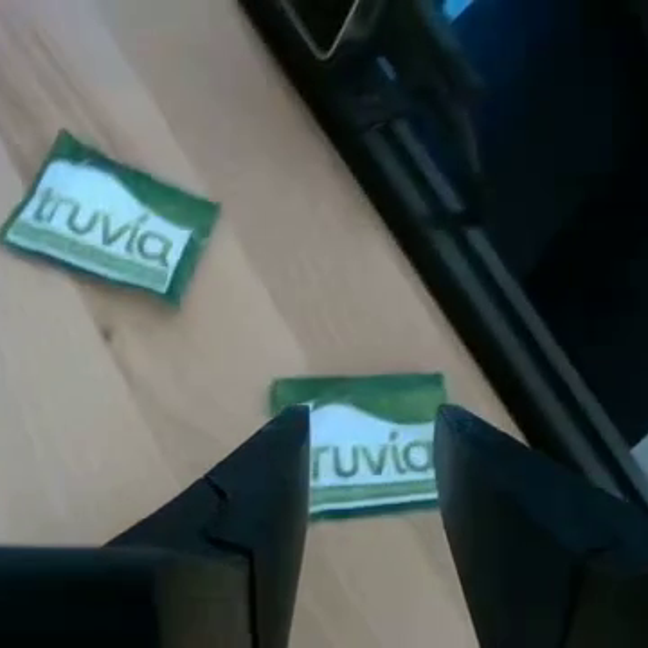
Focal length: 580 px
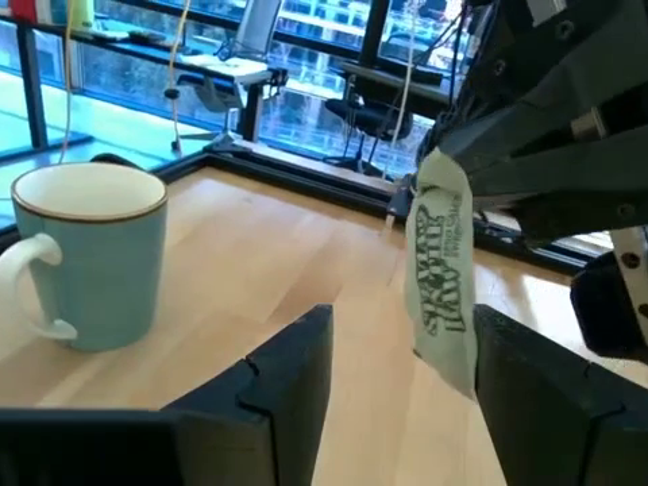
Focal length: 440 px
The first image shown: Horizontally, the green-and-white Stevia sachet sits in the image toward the left.
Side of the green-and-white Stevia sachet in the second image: right.
